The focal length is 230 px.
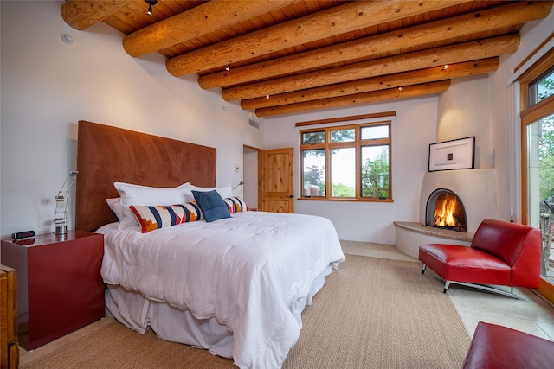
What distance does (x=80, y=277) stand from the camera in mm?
1924

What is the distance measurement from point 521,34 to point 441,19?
1074 millimetres

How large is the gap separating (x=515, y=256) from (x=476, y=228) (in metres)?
1.27

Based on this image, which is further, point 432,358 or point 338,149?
point 338,149

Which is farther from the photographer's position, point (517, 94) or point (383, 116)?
point (383, 116)

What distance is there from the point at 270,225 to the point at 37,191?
2.17 meters

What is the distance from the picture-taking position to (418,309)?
2.19m

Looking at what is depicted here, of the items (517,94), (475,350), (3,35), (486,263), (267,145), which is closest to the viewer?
(475,350)

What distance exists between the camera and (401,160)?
4.56 metres

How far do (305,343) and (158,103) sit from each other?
335 centimetres

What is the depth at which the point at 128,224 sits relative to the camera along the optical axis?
227 centimetres

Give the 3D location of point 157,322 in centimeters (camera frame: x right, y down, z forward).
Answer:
(-96, 110, 184)

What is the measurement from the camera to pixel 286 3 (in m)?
2.03

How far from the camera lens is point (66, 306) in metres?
1.84

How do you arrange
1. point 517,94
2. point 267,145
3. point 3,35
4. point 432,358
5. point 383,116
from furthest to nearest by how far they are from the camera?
point 267,145 → point 383,116 → point 517,94 → point 3,35 → point 432,358

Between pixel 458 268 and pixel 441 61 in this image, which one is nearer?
pixel 458 268

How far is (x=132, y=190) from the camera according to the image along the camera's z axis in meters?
2.37

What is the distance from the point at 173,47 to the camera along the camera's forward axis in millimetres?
3148

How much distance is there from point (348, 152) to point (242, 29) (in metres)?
3.22

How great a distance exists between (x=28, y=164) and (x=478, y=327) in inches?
140

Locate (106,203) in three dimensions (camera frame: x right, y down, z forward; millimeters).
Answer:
(-1852, 206, 2506)

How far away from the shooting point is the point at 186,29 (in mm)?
2400

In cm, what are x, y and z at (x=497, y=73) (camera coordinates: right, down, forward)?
(310, -157, 326)
